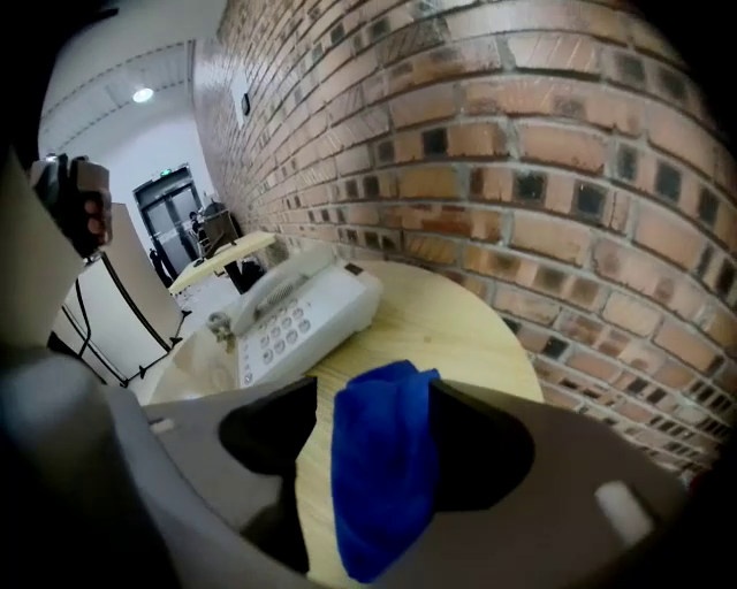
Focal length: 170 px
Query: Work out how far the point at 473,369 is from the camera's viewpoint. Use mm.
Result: roughly 167 millimeters
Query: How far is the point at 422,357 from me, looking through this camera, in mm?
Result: roughly 192 millimeters
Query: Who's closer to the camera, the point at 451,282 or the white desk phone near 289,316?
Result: the white desk phone near 289,316
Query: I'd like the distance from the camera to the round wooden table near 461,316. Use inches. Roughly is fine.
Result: roughly 9 inches
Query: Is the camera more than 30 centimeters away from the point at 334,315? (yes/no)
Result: no
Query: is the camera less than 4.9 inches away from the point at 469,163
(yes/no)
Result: no
